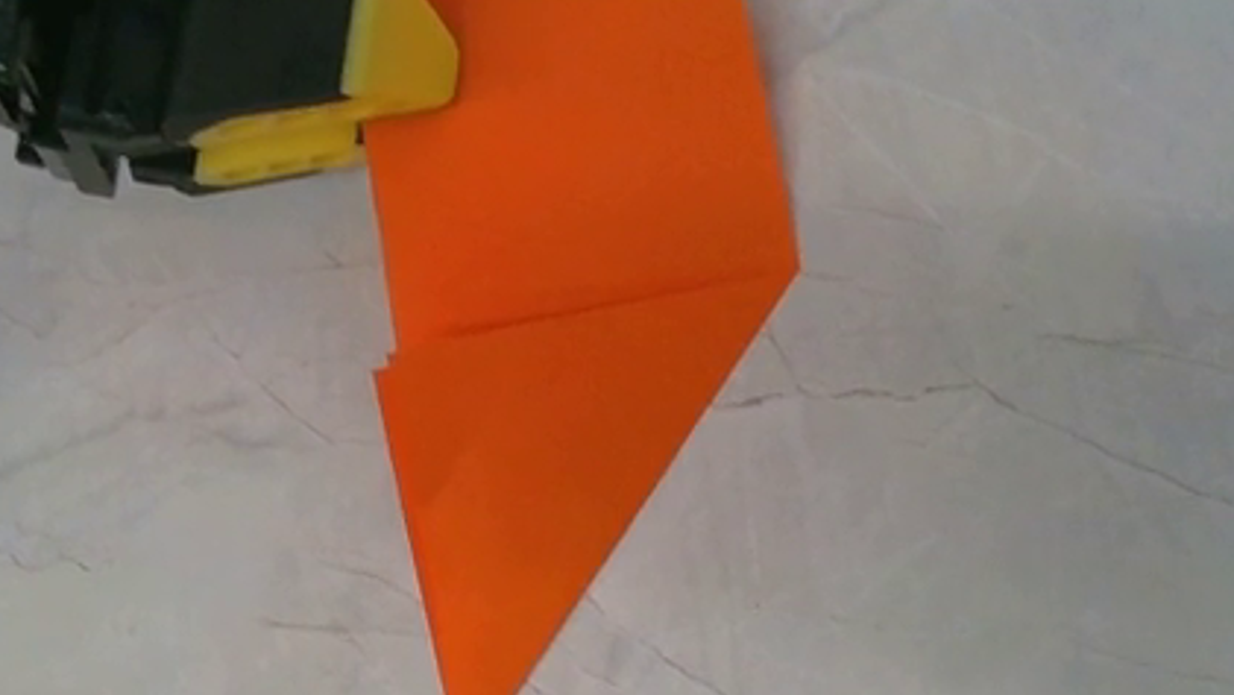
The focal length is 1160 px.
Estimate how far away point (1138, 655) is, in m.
0.208
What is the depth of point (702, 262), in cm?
26.4
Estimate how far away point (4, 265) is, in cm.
38.8
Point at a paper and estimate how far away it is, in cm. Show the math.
Pixel: (587, 227)
Edge pixels: (394, 358), (790, 276)
Size in the image = √((790 - 394)² + (358 - 276)²) = 404 px
Physical size ≈ 9.7 cm
Distance from the camera = focal length · physical size / size in the image = 1160 · 9.7 / 404 = 27.9 cm
